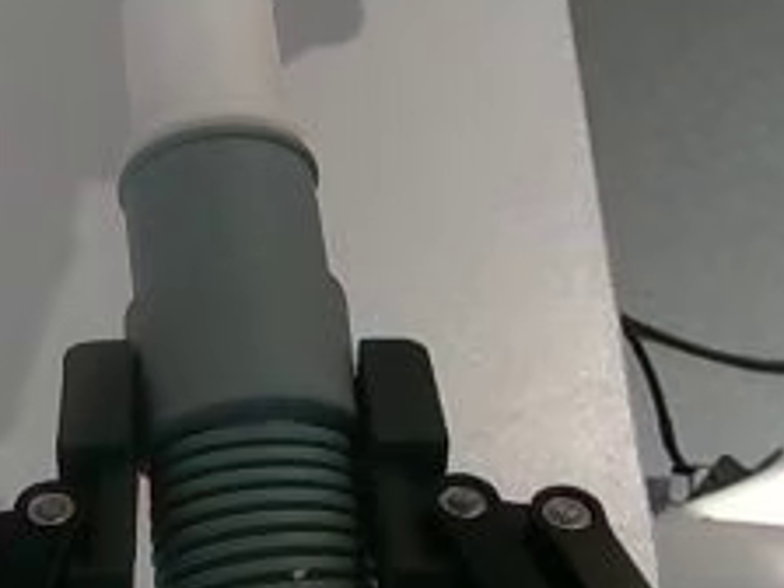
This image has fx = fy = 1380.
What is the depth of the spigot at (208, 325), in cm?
16.6
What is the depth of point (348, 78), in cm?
34.1
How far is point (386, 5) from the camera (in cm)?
36.0
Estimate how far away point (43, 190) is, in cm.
30.1
